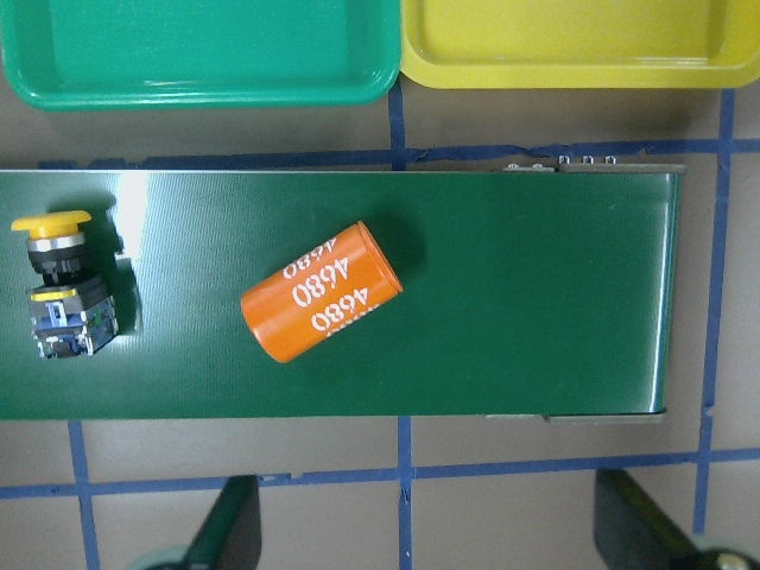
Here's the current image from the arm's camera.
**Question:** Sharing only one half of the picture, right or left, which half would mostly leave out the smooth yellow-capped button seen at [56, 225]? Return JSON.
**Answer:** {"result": "right"}

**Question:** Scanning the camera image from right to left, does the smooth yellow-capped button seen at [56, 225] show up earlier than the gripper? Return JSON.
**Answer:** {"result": "no"}

